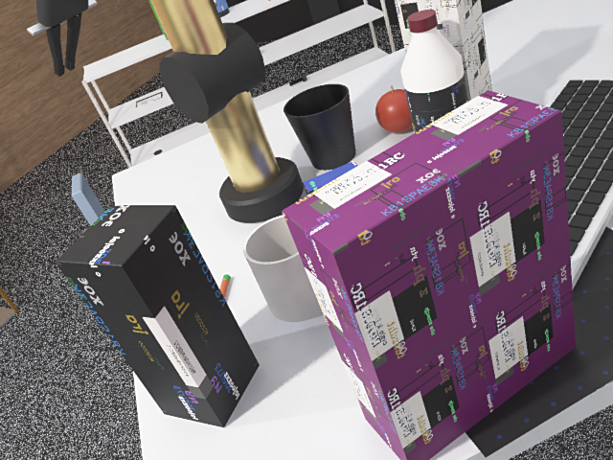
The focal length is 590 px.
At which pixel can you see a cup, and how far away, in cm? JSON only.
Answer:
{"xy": [324, 127], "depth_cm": 74.7}

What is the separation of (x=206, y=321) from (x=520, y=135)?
27.9 centimetres

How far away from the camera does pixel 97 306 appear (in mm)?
450

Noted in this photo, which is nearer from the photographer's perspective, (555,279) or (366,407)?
(555,279)

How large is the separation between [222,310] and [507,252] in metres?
0.239

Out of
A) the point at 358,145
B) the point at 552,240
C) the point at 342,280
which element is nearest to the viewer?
the point at 342,280

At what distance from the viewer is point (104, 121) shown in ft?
5.495

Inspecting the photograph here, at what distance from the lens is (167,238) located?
1.431 ft

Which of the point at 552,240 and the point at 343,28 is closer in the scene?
the point at 552,240

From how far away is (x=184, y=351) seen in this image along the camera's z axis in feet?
1.494

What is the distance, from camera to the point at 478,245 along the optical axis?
0.356 metres

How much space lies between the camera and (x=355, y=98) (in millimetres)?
952

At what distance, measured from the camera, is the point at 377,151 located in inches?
31.28

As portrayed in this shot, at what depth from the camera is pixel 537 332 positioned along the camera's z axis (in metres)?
0.425

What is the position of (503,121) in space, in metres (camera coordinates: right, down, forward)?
(0.118, -0.065, 0.354)

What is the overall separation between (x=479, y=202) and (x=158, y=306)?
23.7 cm

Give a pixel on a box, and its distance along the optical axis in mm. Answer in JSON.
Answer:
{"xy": [445, 268], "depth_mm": 350}

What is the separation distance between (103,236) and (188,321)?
9.1 centimetres

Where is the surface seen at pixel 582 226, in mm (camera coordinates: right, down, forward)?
(252, -3, 539)
